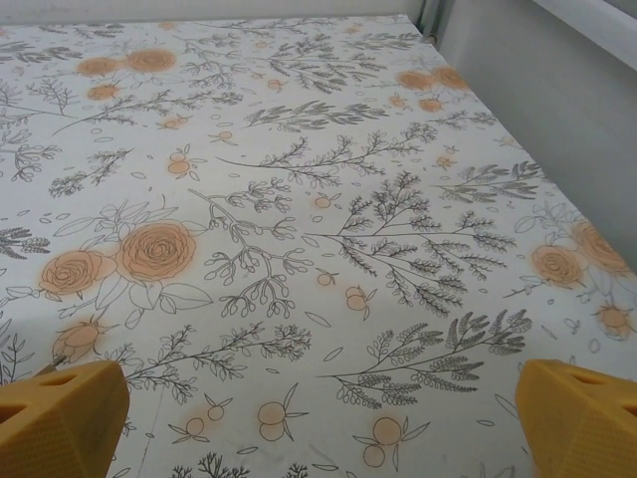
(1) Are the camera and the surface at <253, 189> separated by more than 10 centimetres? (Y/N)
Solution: Y
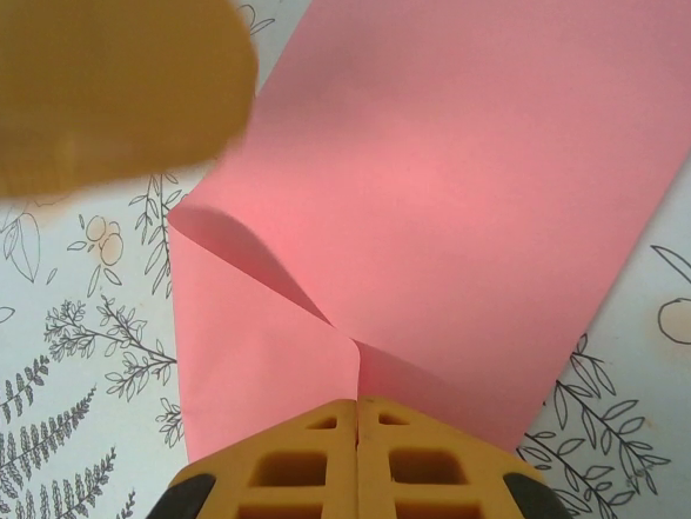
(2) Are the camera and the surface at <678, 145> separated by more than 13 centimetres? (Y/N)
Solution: N
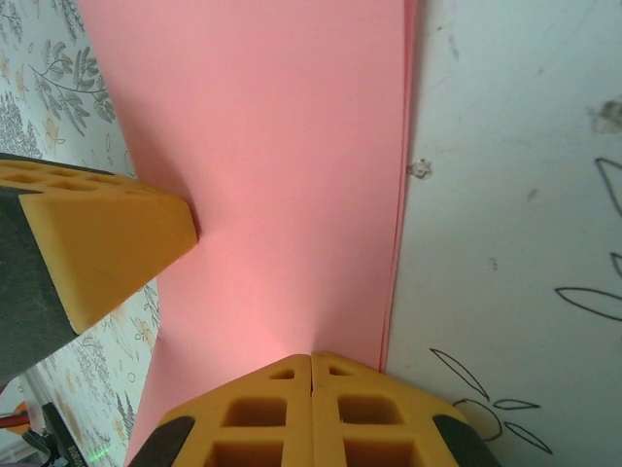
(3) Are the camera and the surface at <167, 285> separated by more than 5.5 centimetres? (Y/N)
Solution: Y
